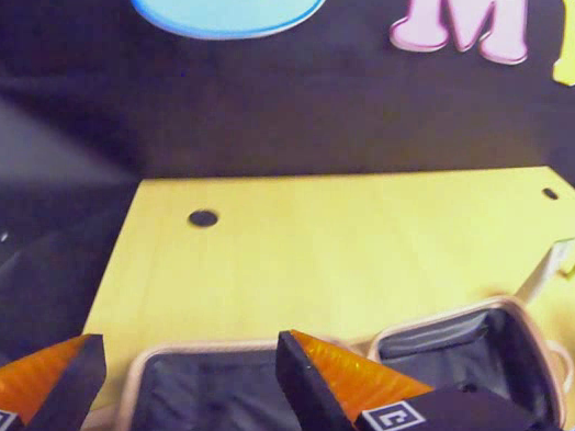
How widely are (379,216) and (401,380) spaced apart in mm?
497

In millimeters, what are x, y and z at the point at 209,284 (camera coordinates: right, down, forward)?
(-102, 108, 461)

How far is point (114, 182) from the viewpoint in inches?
23.99

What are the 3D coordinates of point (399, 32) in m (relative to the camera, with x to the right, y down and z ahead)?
(0.197, -0.307, 0.463)

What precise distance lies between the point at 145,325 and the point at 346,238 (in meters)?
0.323

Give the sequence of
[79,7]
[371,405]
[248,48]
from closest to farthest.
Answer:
[371,405] → [79,7] → [248,48]

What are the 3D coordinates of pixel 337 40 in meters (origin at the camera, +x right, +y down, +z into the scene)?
(0.091, -0.288, 0.463)

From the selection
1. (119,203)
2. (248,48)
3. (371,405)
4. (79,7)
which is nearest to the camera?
(371,405)

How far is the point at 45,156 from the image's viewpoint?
48.8 cm

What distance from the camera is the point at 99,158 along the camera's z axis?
1.831 ft

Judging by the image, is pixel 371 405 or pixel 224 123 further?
pixel 224 123

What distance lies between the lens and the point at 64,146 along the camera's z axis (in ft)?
1.656

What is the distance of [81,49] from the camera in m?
0.378

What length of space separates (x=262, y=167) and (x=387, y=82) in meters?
0.286

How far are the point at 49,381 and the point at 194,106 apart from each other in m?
0.506

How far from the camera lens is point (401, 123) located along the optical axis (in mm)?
609

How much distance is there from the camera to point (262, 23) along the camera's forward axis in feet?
1.336

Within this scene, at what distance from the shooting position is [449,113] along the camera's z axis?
608mm

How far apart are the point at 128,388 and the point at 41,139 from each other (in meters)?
0.472

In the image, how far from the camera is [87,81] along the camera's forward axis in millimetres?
426

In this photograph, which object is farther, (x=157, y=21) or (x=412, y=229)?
(x=412, y=229)

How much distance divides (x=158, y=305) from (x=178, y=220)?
18.5cm

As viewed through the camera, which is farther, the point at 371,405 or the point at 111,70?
the point at 111,70
